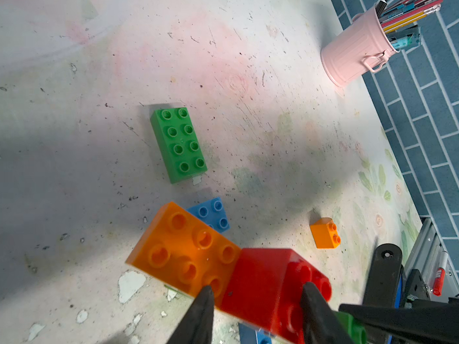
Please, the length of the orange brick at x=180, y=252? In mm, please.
46 mm
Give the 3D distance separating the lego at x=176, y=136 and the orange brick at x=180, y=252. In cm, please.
12.5 cm
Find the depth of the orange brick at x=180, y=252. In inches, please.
4.0 in
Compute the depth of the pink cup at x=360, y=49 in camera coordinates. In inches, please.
16.0 in
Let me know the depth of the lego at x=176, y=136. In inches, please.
8.0 in
